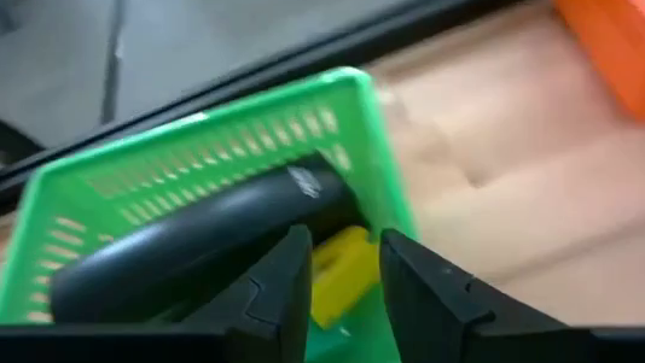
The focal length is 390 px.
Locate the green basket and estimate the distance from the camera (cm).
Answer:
[309, 117], 15.8 cm

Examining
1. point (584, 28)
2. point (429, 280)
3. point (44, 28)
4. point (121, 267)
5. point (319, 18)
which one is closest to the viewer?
point (429, 280)

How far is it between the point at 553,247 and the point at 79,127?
72.67 inches

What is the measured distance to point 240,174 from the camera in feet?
0.57

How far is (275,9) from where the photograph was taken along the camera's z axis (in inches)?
66.73

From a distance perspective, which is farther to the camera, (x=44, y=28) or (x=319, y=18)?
(x=44, y=28)

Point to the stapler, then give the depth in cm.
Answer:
(201, 245), 13.3 cm

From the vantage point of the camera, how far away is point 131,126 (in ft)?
0.76

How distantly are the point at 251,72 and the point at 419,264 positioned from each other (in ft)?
0.57

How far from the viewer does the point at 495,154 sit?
176 mm

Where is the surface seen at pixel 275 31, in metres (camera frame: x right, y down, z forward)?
(-0.196, -0.625, 1.615)

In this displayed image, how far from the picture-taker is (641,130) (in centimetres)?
16.5

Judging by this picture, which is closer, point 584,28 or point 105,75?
point 584,28

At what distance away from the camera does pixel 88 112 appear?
1633mm

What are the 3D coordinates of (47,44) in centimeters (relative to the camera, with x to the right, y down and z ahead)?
(-150.2, -75.2, 205.7)

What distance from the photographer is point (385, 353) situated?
14.5 centimetres

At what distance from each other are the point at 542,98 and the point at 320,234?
0.13 meters

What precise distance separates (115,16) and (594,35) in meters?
2.37

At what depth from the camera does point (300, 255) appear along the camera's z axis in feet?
0.28
